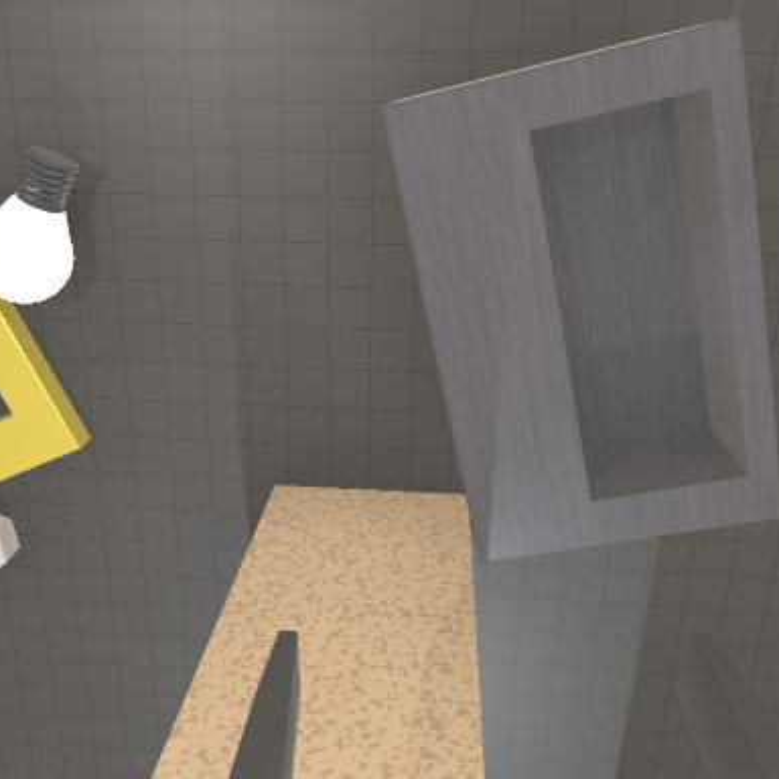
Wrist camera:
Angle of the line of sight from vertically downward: 20°
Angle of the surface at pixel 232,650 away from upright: 0°
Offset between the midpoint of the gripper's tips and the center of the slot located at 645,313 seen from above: 56 mm
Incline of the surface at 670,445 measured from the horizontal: 89°
